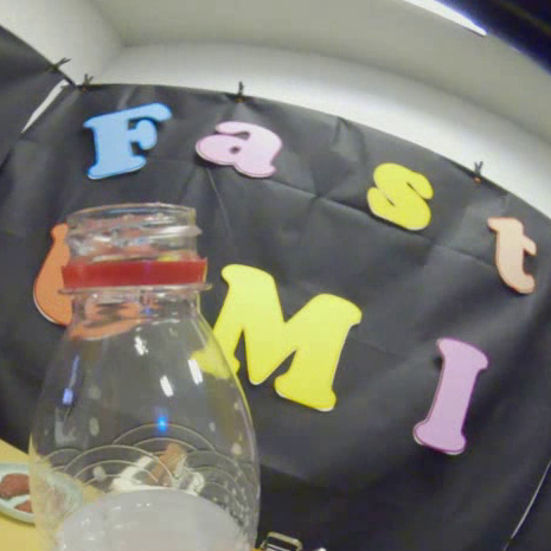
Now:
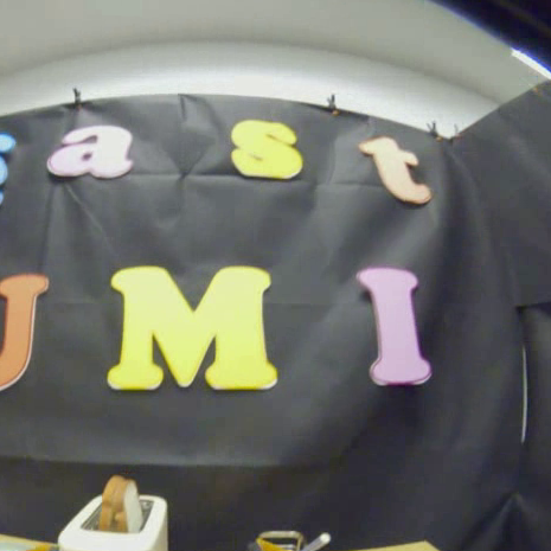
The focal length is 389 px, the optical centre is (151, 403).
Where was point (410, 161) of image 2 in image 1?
[528, 249]
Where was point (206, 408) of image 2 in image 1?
[265, 409]
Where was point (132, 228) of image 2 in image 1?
[255, 229]
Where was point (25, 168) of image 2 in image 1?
[173, 142]
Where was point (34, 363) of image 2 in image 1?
hidden
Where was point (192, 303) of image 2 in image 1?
[286, 315]
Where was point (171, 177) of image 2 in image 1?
[306, 194]
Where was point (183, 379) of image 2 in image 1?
[254, 378]
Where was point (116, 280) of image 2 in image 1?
[227, 271]
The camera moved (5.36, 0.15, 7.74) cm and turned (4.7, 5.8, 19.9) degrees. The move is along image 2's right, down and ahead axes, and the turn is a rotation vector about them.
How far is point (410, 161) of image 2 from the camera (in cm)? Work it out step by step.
Match in image 1: (528, 249)
Lens distortion: too large to triangulate
Estimated depth ~ 69.3 cm
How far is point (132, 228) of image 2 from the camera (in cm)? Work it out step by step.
Match in image 1: (255, 229)
Lens distortion: too large to triangulate
Estimated depth ~ 79.5 cm
